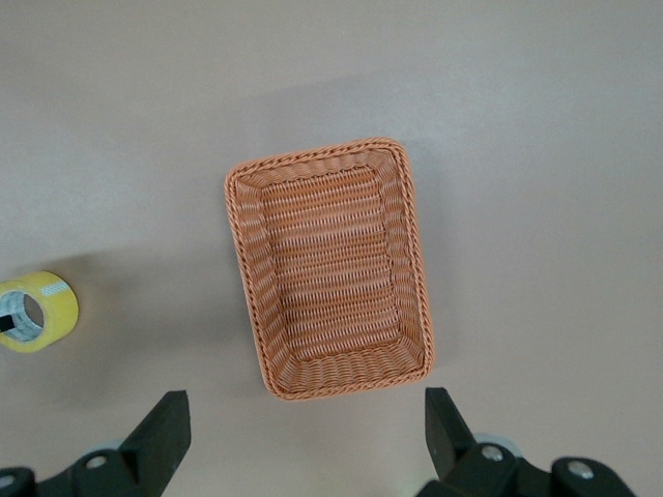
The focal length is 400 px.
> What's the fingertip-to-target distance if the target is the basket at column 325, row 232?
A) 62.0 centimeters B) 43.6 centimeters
B)
